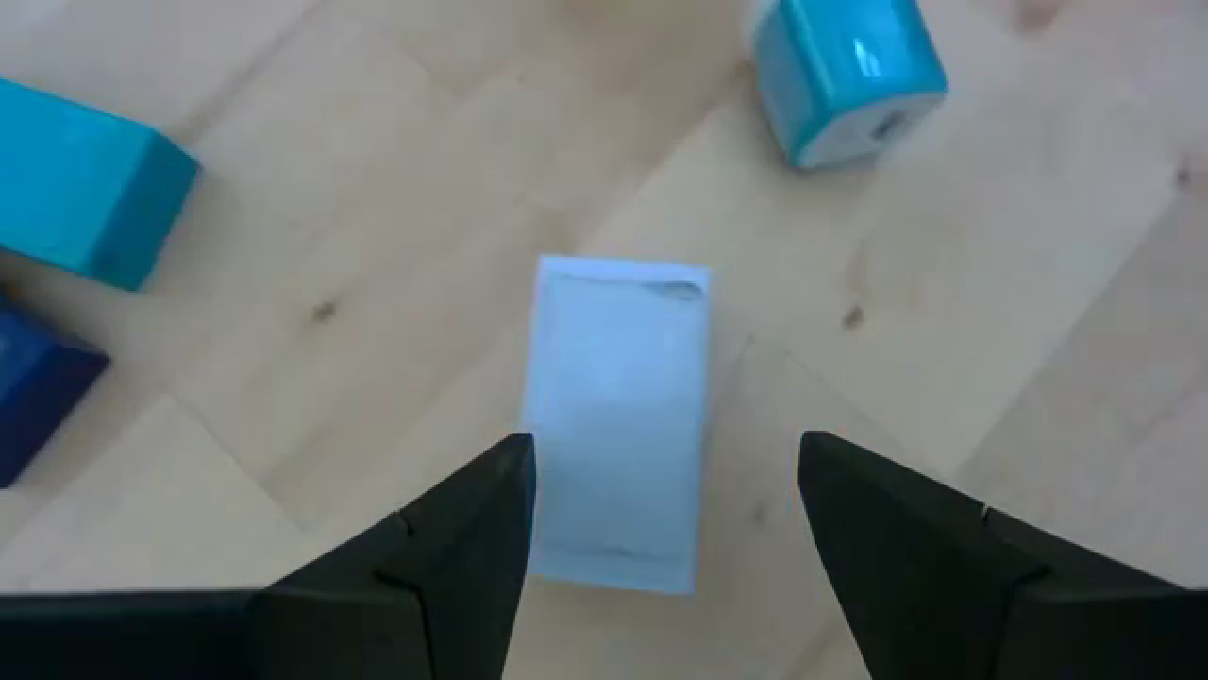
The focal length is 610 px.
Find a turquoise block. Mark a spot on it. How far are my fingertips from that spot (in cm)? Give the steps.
Where the fingertips would meet: at (665, 453), depth: about 11.0 cm
Turquoise block: at (87, 180), depth: about 13.4 cm
Ahead = object depth - fingertip depth = 13.4 - 11.0 = 2.4 cm
Right of the fingertips: about -12.5 cm
Down from the fingertips: about -5.6 cm
Distance = sqrt(ahead^2 + right^2 + down^2) = sqrt(2.4^2 + (-12.5)^2 + (-5.6)^2) = 13.9 cm
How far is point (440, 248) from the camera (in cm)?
15.5
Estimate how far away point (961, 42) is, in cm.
16.5
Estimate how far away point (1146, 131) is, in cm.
15.9
